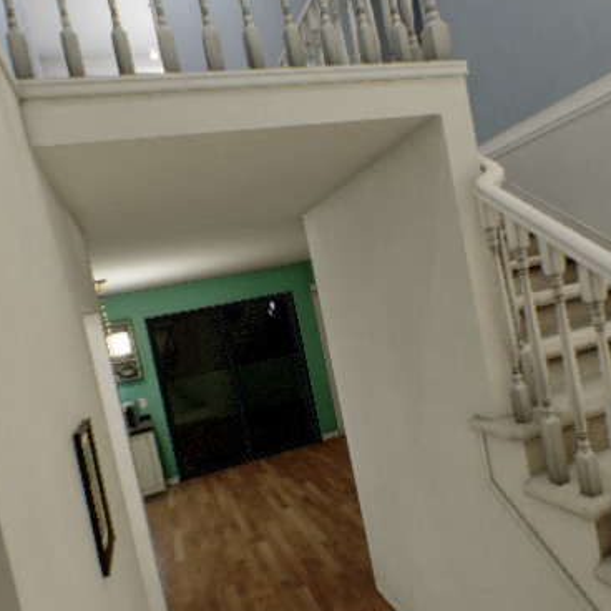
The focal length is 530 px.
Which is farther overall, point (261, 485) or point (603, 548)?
point (261, 485)

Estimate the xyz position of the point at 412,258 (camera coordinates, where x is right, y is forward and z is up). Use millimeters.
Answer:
(448, 2185, 191)

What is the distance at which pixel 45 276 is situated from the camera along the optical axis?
123 centimetres

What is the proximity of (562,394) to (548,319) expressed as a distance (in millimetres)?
507

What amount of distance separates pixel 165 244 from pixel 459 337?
7.25 ft

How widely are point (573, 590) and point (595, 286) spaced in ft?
3.19

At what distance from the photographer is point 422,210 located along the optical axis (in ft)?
6.71

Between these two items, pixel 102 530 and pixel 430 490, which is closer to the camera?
pixel 102 530

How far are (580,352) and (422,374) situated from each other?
0.65 meters

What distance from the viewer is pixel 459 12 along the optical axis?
138 inches

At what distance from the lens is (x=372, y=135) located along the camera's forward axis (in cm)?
193

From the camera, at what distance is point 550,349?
6.69 feet

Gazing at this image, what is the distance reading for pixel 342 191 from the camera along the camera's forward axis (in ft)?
9.00

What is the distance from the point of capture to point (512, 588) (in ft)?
6.28

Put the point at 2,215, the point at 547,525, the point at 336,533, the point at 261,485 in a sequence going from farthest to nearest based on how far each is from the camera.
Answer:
the point at 261,485, the point at 336,533, the point at 547,525, the point at 2,215

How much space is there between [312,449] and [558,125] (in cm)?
530

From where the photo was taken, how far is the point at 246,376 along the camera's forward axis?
1886 cm

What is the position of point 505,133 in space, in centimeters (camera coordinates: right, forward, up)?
(124, 327, 105)

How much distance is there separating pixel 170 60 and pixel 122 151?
11.7 inches

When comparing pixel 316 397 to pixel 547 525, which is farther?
pixel 316 397

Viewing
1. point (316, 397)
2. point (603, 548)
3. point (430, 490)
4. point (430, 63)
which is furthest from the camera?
point (316, 397)

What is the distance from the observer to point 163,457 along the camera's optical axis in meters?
6.82

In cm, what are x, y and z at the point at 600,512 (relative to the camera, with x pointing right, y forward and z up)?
(83, 143, -59)
